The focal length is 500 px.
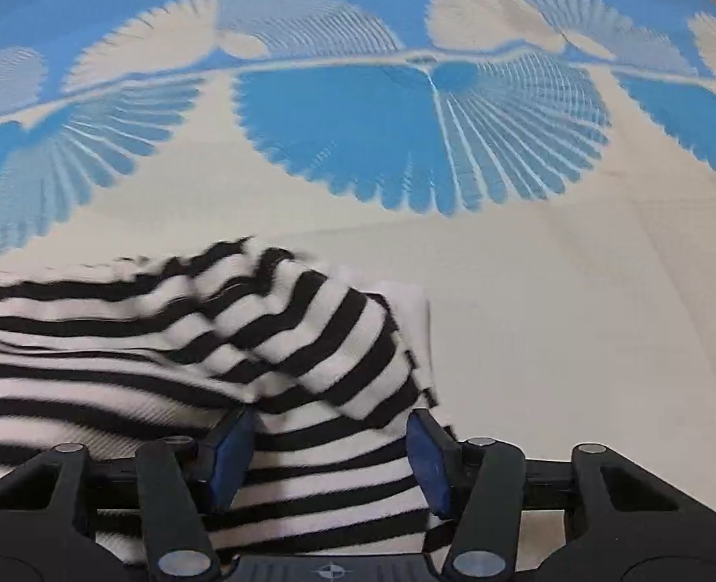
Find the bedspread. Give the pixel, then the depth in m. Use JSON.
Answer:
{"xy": [571, 320], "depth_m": 0.215}

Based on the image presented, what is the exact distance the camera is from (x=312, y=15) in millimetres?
375

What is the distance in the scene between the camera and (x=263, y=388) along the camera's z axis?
15.3 cm

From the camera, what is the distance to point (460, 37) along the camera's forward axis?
1.166 ft

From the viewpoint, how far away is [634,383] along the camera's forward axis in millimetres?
197

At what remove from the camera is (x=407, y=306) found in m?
0.216

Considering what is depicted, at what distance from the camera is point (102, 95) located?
0.320 meters

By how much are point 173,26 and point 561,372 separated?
40.6cm

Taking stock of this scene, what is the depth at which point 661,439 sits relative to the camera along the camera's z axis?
182mm

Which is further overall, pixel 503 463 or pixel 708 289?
pixel 708 289

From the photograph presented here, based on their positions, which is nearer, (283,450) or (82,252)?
(283,450)

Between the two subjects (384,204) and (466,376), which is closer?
(466,376)

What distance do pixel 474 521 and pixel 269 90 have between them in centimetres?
30.6

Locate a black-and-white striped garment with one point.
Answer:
(83, 360)

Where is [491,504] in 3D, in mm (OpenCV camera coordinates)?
(22, 34, 73)

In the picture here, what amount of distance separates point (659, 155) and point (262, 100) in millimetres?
268

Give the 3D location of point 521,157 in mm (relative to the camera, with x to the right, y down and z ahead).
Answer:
(96, -78, 276)

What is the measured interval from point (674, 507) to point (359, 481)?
0.095 meters

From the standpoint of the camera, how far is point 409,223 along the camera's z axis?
0.246 metres
